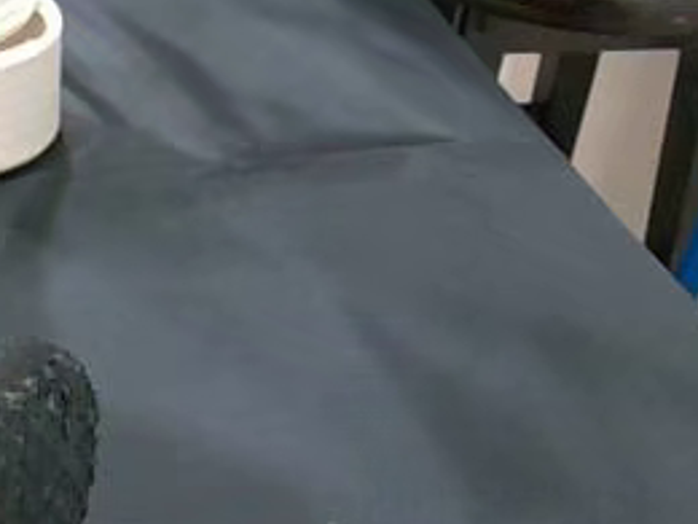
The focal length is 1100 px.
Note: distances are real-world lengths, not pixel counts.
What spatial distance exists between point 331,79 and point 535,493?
0.610 ft

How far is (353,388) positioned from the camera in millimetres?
271

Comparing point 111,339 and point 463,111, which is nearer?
point 111,339

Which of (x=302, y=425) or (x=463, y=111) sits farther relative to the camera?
(x=463, y=111)

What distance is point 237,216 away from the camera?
1.048 ft

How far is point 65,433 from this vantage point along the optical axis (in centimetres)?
9.4

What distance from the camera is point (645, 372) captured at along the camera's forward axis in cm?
28.4

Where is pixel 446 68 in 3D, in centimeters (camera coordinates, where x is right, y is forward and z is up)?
(3.6, 40.1, 7.2)

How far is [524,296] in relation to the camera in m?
0.31

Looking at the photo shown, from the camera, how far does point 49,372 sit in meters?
0.09

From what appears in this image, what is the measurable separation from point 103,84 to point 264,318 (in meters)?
0.12

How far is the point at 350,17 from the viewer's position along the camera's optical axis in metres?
0.42

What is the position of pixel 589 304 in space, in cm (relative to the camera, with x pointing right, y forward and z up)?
(6.8, 30.4, -1.2)

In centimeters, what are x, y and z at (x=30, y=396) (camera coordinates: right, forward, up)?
(-2.5, 8.6, -1.1)

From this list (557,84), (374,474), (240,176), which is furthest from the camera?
(557,84)

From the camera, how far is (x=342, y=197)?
333 millimetres

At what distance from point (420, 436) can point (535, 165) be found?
0.13 m

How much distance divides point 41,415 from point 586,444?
7.77 inches

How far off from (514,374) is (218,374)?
76mm

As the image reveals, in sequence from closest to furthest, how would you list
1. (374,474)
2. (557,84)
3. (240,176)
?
(374,474) < (240,176) < (557,84)

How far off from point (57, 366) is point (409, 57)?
32.5 centimetres

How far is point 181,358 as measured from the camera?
27.0 cm
